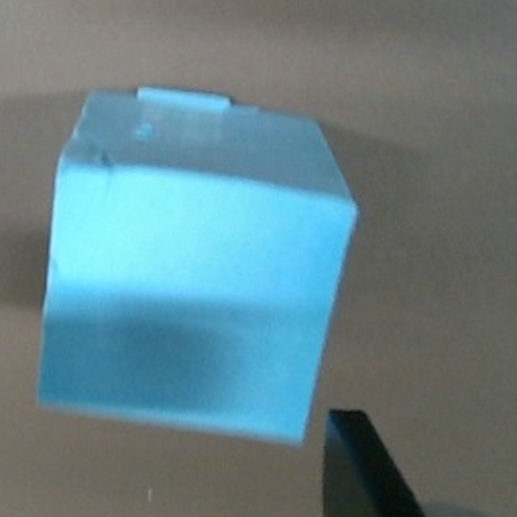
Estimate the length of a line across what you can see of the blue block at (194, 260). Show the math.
Real span ≈ 5.7 cm
Opposite edges: (51, 239), (337, 281)
Apparent span = √((337 - 51)² + (281 - 239)²) = 289 px
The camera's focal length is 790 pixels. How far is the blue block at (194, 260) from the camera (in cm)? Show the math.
Distance = focal length · real span / apparent span = 790 · 5.7 / 289 = 15.6 cm
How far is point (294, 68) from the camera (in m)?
0.206
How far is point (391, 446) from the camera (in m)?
0.245
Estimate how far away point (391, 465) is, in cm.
12.9
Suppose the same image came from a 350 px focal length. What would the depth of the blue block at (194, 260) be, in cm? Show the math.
Distance = focal length · real span / apparent span = 350 · 5.7 / 289 = 6.9 cm
